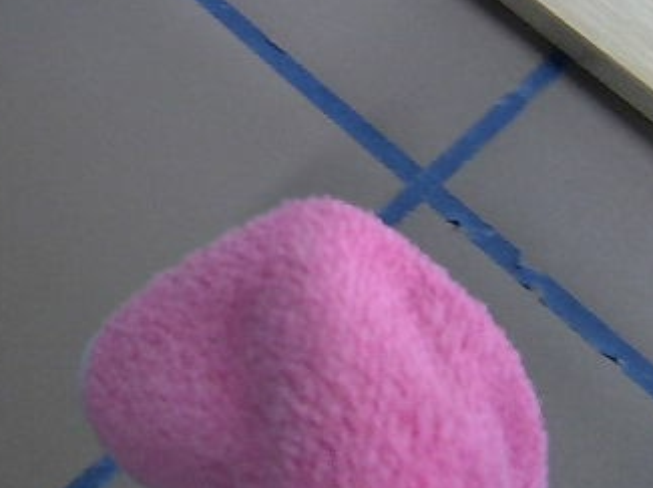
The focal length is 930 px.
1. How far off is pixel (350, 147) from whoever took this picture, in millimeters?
385
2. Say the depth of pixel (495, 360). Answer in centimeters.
15.2
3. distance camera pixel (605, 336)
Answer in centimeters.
35.0
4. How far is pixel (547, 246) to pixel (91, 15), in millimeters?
225
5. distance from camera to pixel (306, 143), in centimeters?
38.6
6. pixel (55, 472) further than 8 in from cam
yes
